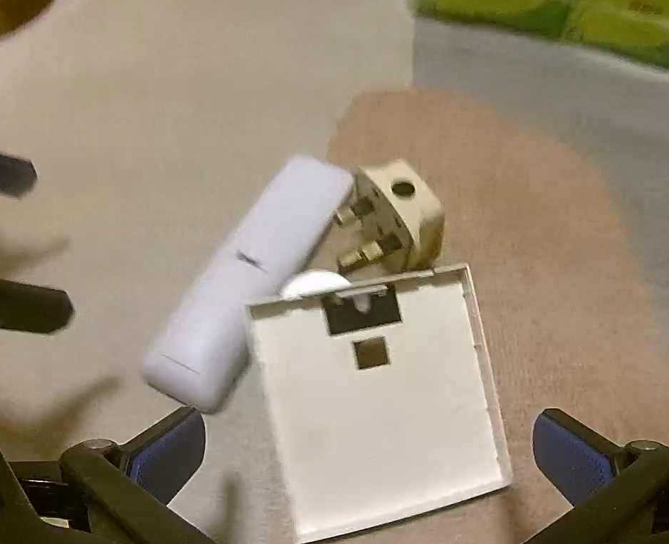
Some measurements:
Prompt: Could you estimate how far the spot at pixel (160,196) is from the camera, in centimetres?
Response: From the viewpoint of this photo, the spot at pixel (160,196) is 27.1 cm away.

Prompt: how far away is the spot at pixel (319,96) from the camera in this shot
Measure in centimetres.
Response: The distance between the lens and the spot at pixel (319,96) is 32.7 cm.

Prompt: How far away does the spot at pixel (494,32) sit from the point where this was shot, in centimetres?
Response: Measured from the camera, the spot at pixel (494,32) is 39.9 cm away.

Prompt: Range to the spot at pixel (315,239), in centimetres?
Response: The distance between the lens and the spot at pixel (315,239) is 25.1 cm.

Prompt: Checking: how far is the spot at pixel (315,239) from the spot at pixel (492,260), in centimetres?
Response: The distance of the spot at pixel (315,239) from the spot at pixel (492,260) is about 8.6 cm.

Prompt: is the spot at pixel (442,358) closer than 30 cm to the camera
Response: Yes.

